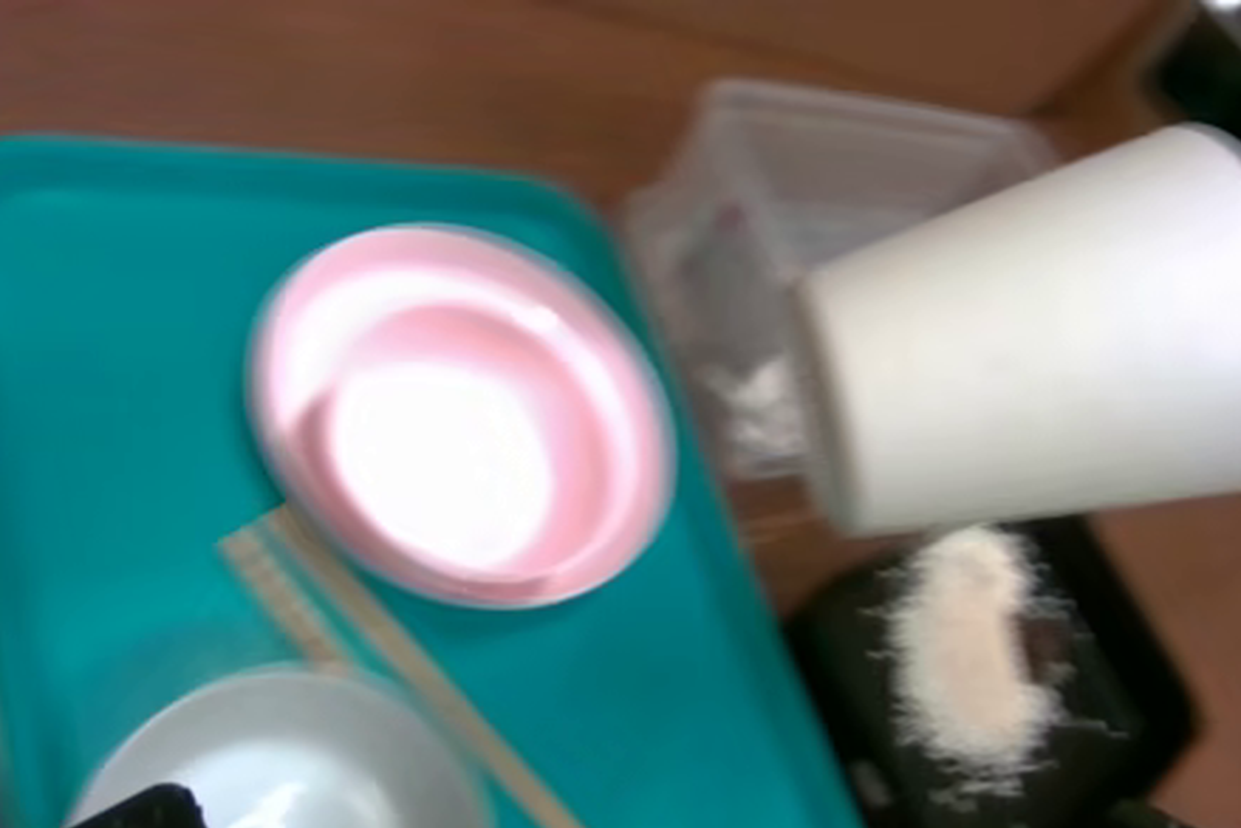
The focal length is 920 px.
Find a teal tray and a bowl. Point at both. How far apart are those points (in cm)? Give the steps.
Teal tray: pixel (103, 250), depth: about 35.6 cm
Bowl: pixel (462, 422), depth: about 40.4 cm
Difference across the image: about 14.6 cm
Depth difference = 40.4 - 35.6 = 4.8 cm
Total distance = sqrt(difference across the image^2 + depth difference^2) = sqrt(14.6^2 + 4.8^2) = 15.4 cm
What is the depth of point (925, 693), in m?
0.495
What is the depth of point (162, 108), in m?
0.402
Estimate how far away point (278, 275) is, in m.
0.395
